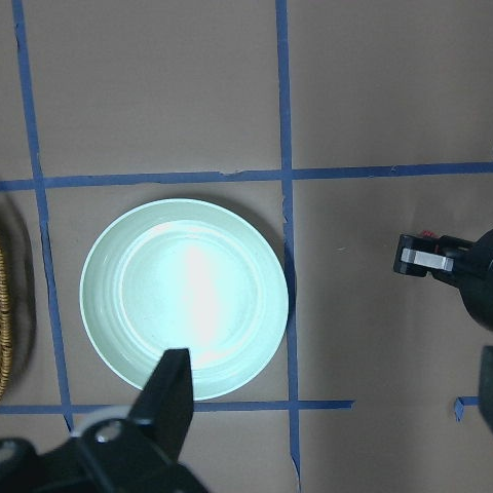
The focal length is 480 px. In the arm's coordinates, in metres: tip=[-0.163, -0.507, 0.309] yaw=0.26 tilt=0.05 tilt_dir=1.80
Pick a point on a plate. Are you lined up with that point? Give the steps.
Plate: at (181, 274)
Going straight down, the gripper lands at: (319, 236)
Offset right in the image: about -0.133 m
Offset up in the image: about -0.035 m
Image right, in the arm's axes = (cos(yaw), sin(yaw)) = (cos(0.26), sin(0.26)) = (0.966, 0.257)
Image up, in the arm's axes = (-sin(yaw), cos(yaw)) = (-0.257, 0.966)
Move = offset right * image right + offset up * image up = -0.133 * (0.966, 0.257) + (-0.035) * (-0.257, 0.966) = (-0.119, -0.068) m
Goal = tip + move = (-0.163, -0.507) + (-0.119, -0.068) = (-0.282, -0.575) m
Length of the move = sqrt((-0.119)^2 + (-0.068)^2) = 0.137 m
Lined up (within 0.02 m)? 0.137 >= 0.02, so no
